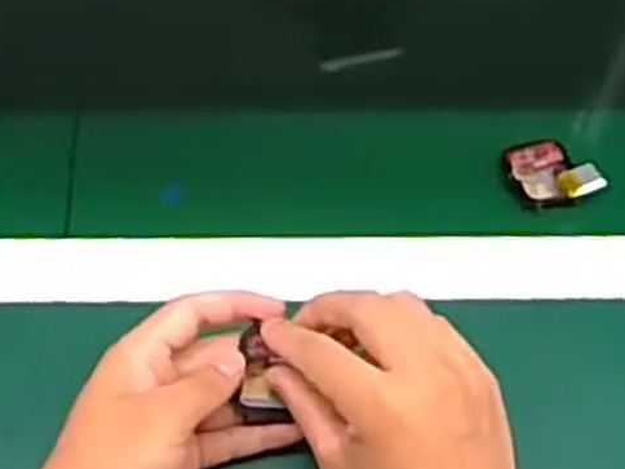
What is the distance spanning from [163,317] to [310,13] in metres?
0.85

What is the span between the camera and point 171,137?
647 mm

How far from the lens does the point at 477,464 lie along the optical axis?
1.360ft

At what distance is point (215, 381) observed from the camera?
0.45 metres

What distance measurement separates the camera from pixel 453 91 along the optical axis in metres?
1.16

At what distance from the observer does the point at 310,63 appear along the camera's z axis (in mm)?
1278

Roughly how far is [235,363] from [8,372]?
132mm

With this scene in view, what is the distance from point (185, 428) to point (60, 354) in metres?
0.12

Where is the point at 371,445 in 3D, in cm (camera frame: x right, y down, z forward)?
(2.4, 8.5, 41.3)

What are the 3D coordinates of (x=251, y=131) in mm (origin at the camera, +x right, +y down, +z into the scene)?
(-39, -64, 660)

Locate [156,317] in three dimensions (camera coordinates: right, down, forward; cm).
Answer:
(-7.1, 3.7, 46.3)

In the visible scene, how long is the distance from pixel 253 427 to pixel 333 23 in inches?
32.18

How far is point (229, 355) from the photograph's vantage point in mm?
474

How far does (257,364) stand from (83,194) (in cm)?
17.7

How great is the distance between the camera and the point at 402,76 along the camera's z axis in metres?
1.19

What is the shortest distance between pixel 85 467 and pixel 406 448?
131 mm

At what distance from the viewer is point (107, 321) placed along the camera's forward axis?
531 millimetres

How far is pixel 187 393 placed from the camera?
1.424 ft
